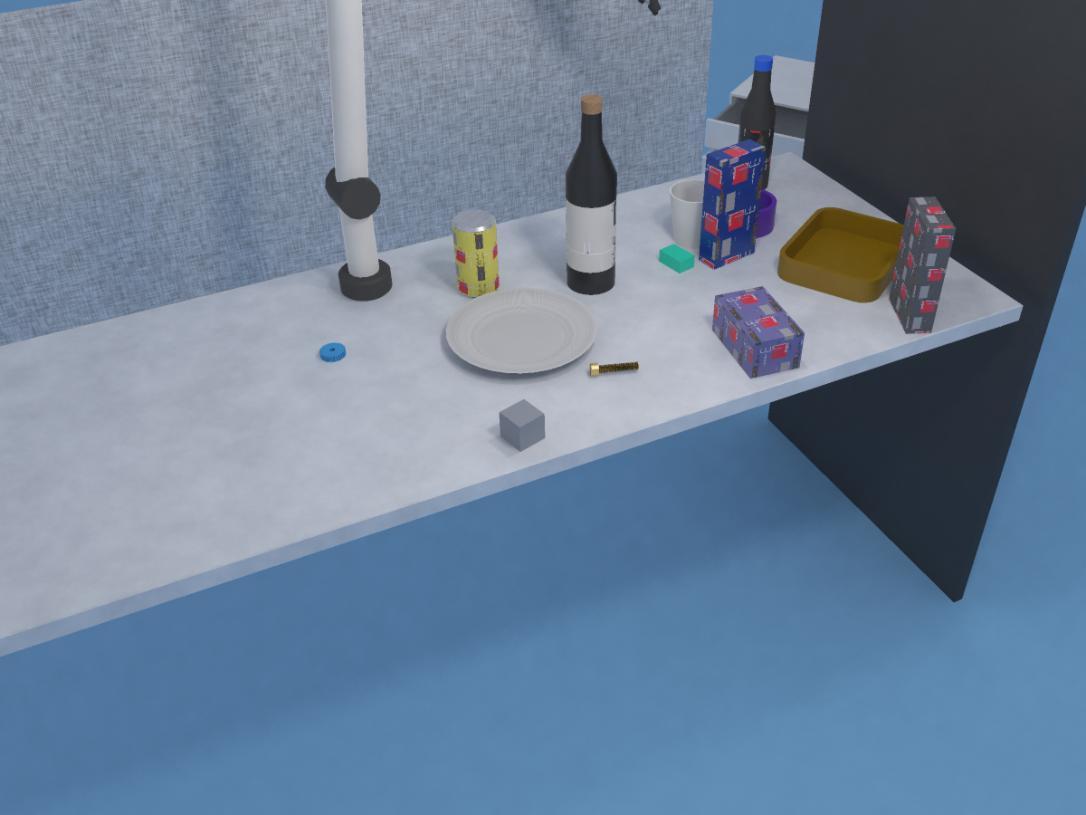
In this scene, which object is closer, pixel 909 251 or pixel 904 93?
pixel 909 251

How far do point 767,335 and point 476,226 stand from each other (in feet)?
1.505

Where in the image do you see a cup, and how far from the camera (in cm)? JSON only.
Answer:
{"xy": [687, 212], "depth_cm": 175.6}

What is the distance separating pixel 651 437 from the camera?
1463 mm

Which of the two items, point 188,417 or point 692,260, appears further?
point 692,260

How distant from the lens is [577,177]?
1590mm

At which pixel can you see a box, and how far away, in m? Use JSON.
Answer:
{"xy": [731, 203], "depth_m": 1.694}

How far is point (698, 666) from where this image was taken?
77.60 inches

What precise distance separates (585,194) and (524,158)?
0.652 m

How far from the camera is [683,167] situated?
2398 millimetres

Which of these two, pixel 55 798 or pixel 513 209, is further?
pixel 513 209

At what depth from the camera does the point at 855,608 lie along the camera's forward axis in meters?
2.068

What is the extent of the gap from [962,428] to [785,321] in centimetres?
57.4

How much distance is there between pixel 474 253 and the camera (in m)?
1.649

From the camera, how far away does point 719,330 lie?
1593mm

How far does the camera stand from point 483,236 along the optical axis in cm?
163.7

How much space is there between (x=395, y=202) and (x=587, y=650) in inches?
36.62

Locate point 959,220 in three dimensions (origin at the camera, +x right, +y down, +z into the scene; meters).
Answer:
(0.673, -0.302, 1.776)

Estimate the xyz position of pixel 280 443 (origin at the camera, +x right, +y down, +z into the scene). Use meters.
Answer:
(-0.344, 0.047, 1.439)
